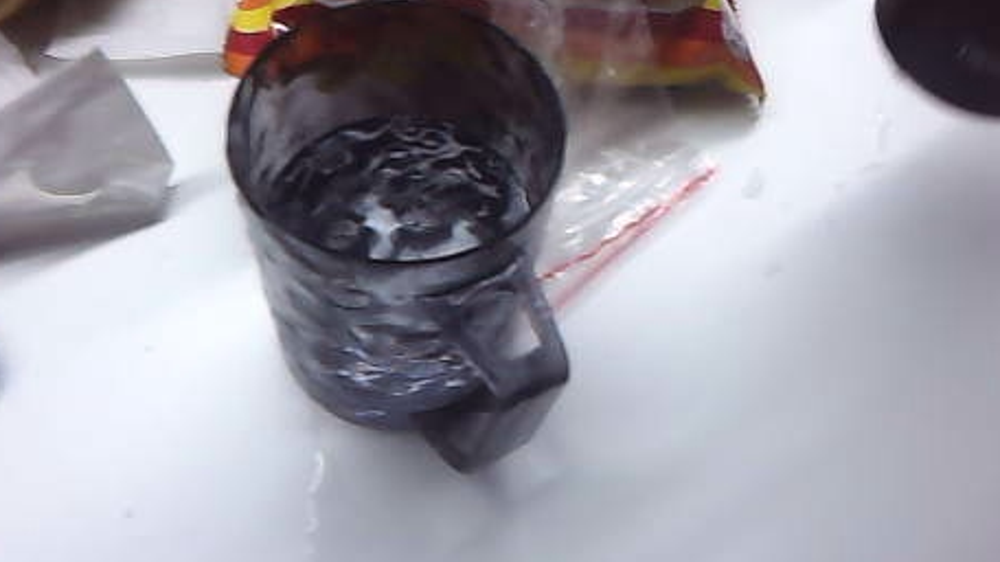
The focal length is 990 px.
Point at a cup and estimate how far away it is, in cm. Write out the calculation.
Pixel: (395, 128)
Edges: (394, 0), (398, 429)
Apparent size = sqrt((398 - 394)^2 + (429 - 0)^2) = 429 px
Real size: about 11.6 cm
Depth = focal length * real size / apparent size = 990 * 11.6 / 429 = 26.8 cm
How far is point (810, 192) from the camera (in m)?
0.345
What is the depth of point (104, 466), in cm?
27.2
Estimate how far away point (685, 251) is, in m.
0.327
